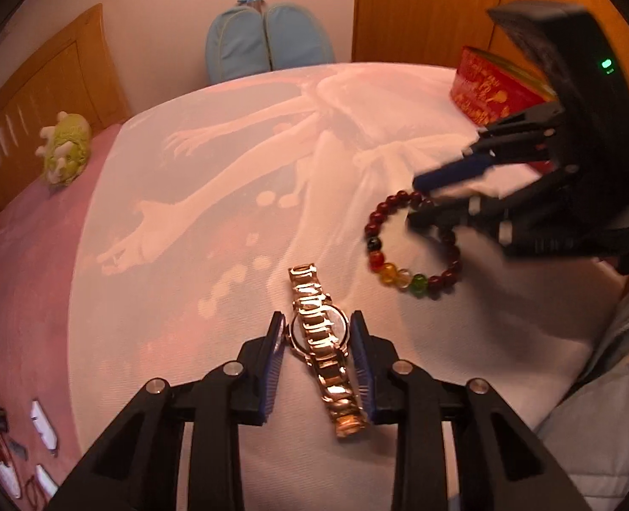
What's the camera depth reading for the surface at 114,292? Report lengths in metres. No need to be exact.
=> 0.14 m from the camera.
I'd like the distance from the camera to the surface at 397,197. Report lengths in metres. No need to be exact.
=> 0.17 m, roughly.
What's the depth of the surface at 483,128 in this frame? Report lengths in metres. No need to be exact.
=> The camera is 0.14 m from the surface at 483,128.
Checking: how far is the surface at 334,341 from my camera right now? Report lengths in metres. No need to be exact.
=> 0.12 m, roughly.
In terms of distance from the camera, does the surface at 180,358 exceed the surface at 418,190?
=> no
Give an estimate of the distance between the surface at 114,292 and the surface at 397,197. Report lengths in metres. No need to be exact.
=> They're about 0.21 m apart.
